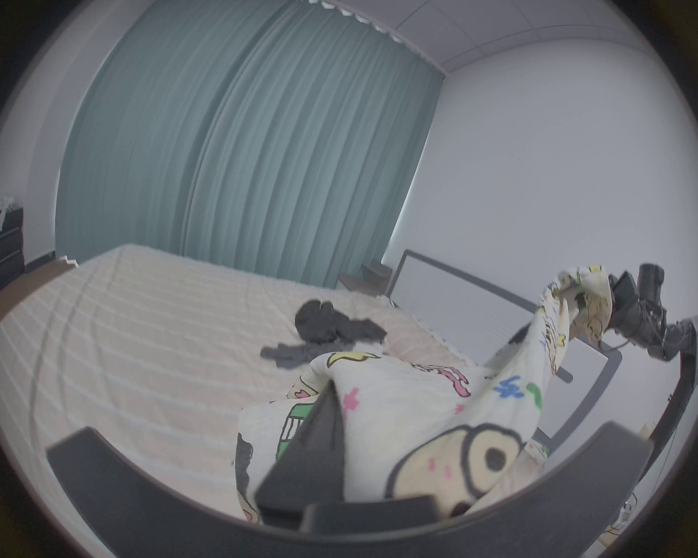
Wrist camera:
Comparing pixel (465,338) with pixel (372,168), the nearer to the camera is pixel (465,338).
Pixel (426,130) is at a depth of one hundred forty-seven centimetres.
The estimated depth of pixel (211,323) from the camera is fifty-seven centimetres.
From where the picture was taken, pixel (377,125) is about one hundred thirty-three centimetres away.
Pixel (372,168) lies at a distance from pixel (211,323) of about one hundred fifty-eight centimetres.
